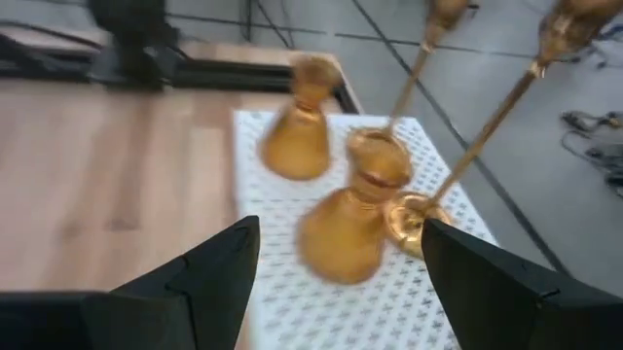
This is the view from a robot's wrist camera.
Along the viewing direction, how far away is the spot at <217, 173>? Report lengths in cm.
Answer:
43.6 cm
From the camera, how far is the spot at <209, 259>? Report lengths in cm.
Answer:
7.2 cm
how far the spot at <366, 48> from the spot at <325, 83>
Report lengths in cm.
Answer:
282.6 cm
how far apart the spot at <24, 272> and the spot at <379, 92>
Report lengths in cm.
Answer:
230.7 cm
